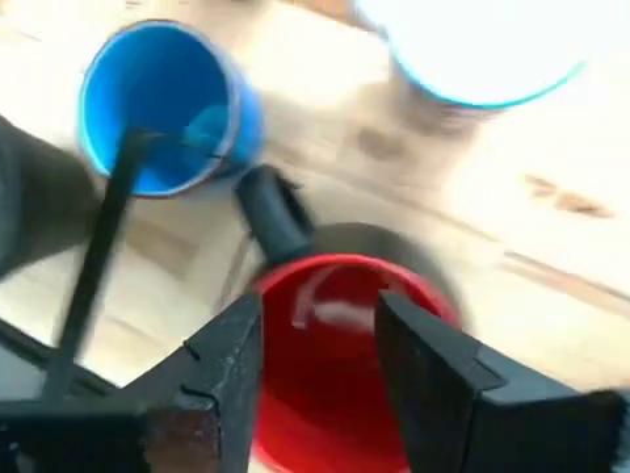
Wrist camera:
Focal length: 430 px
estimated depth of the point at x=353, y=168 ... 29.5 cm.
depth reading for the point at x=193, y=272 ... 31.6 cm.
the point at x=617, y=46–the blue mug located at x=162, y=107 distance ... 28.1 cm.
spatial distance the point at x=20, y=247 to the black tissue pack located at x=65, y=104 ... Can't see any black tissue pack.
